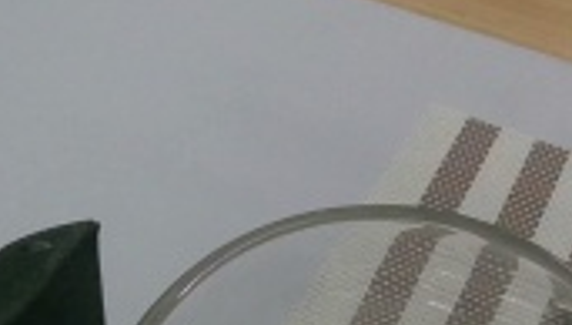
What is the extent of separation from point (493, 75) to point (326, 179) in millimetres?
73

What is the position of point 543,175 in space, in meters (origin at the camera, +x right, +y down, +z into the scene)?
(0.079, 0.004, 0.219)

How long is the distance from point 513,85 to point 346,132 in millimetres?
60

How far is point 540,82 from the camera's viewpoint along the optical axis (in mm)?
246

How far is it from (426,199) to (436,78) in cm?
5.4

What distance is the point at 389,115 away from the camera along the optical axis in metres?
0.241

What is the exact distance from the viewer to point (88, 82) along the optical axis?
26.1cm

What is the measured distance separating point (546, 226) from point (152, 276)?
4.49 inches

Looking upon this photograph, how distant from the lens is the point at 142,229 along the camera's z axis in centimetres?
21.7

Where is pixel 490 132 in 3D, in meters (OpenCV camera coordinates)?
(0.066, -0.009, 0.233)

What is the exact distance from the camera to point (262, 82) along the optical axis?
25.5cm

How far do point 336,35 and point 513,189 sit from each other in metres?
0.091

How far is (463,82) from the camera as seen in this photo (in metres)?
0.249

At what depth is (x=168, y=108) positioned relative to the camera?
9.83 inches

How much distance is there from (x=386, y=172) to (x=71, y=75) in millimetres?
119

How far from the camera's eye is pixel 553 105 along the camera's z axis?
0.239 meters

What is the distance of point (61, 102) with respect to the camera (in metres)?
0.256

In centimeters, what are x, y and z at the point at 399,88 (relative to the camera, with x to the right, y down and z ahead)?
(3.9, -2.5, 24.9)
